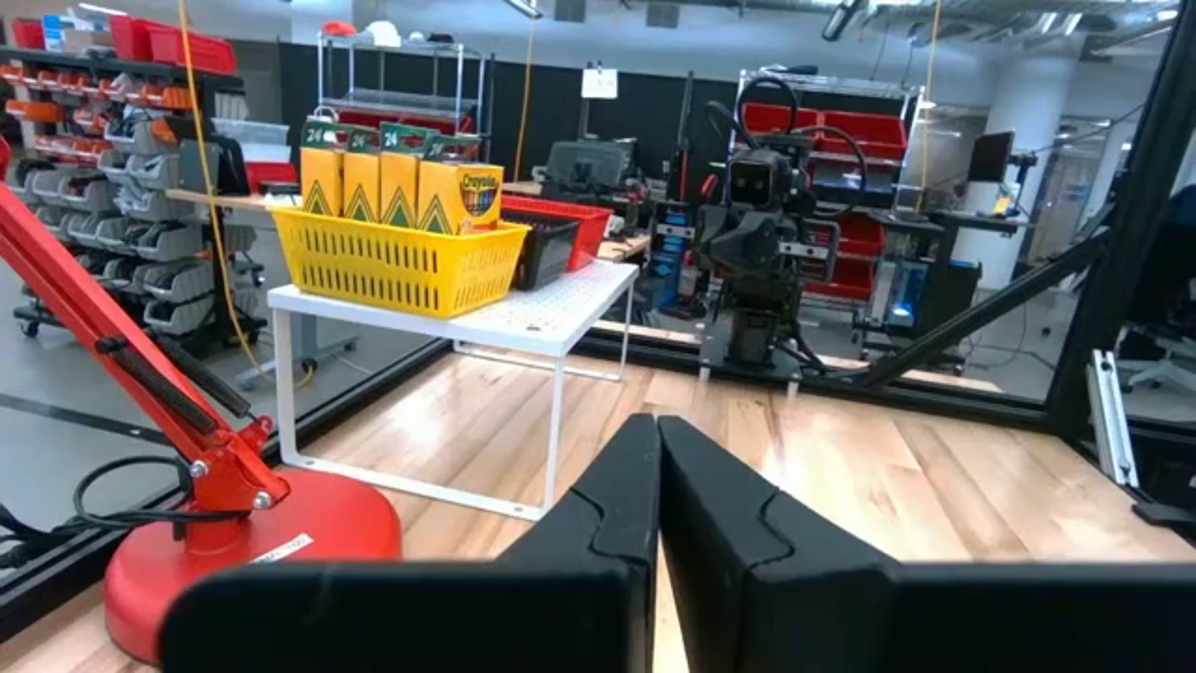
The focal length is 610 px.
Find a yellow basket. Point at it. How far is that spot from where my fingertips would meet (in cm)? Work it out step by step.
Where the fingertips would meet: pixel (659, 447), depth ≈ 11.0 cm
Yellow basket: pixel (380, 264), depth ≈ 39.7 cm
Forward = object depth − fingertip depth = 39.7 − 11.0 = 28.7 cm
Right of the fingertips ≈ -15.7 cm
Down from the fingertips ≈ -7.0 cm
Distance = √(forward² + right² + down²) = √(28.7² + (-15.7)² + (-7.0)²) = 33.5 cm
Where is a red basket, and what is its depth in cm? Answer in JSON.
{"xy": [591, 215], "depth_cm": 60.6}
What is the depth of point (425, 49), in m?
4.285
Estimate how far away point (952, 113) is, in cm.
395.1
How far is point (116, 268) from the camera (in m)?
2.517
